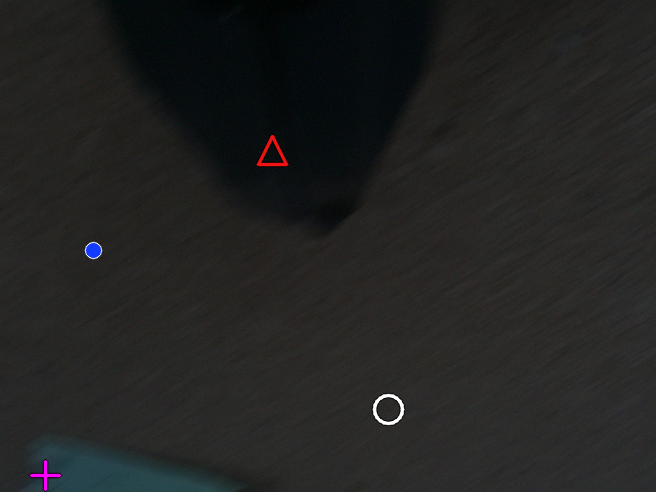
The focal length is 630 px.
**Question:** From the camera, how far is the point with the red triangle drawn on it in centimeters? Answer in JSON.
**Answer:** {"answer_cm": 7.7}

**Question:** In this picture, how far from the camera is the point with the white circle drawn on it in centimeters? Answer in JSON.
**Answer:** {"answer_cm": 15.0}

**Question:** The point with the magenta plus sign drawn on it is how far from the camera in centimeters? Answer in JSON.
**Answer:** {"answer_cm": 17.3}

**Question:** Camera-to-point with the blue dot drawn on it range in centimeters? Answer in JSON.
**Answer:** {"answer_cm": 12.1}

